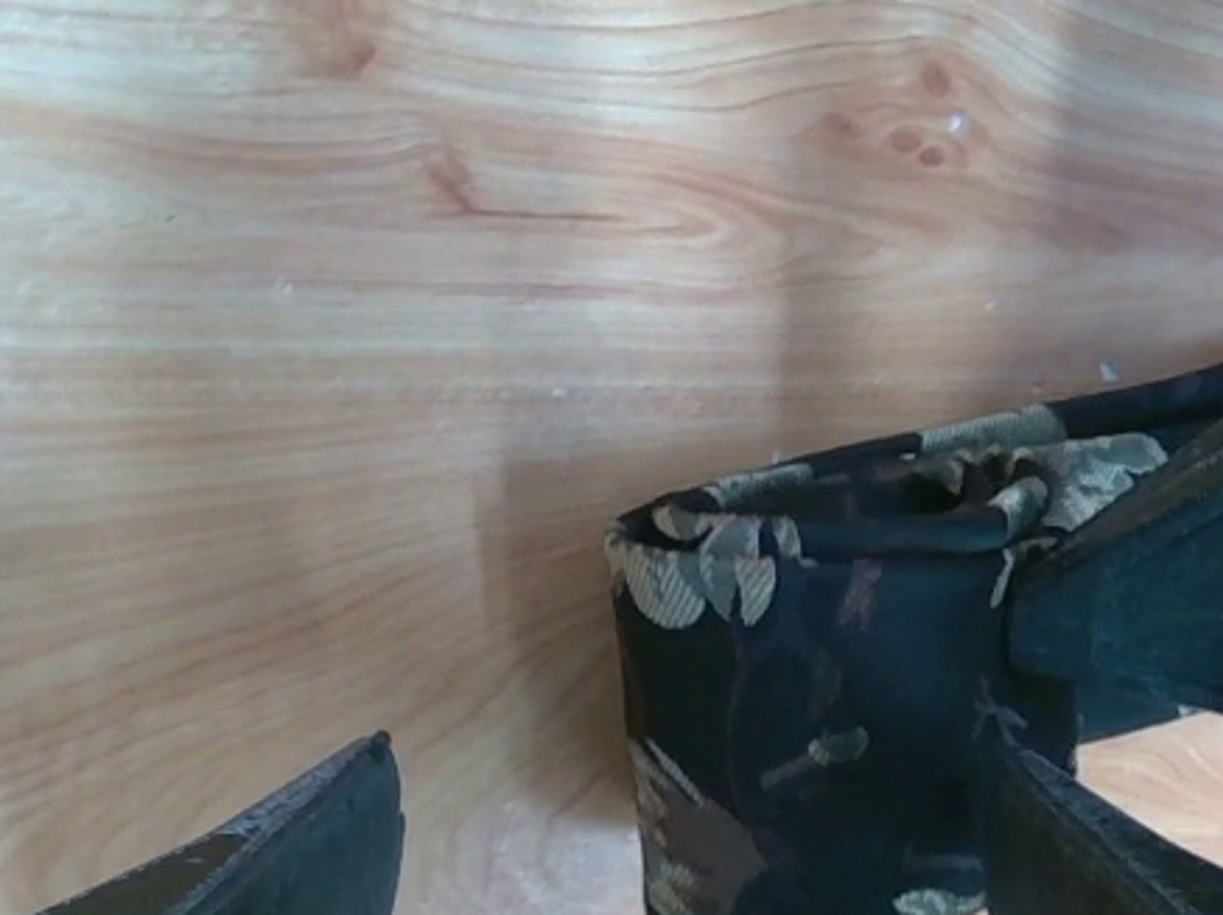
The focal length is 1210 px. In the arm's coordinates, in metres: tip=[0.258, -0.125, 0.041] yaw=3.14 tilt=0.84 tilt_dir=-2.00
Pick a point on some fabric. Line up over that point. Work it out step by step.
Fabric: pixel (815, 575)
Spot straight below the gripper: (690, 767)
Gap right in the image ~ 0.009 m
Gap up in the image ~ 0.024 m
Image right, in the arm's axes = (cos(yaw), sin(yaw)) = (cos(3.14), sin(3.14)) = (-1.000, 0.002)
Image up, in the arm's axes = (-sin(yaw), cos(yaw)) = (-0.002, -1.000)
Move = gap right * image right + gap up * image up = 0.009 * (-1.000, 0.002) + 0.024 * (-0.002, -1.000) = (-0.009, -0.024) m
Target = tip + move = (0.258, -0.125) + (-0.009, -0.024) = (0.249, -0.149) m
Distance to move = sqrt((-0.009)**2 + (-0.024)**2) = 0.026 m
Lined up to begin with (within 0.02 m)? 0.026 >= 0.02, so no
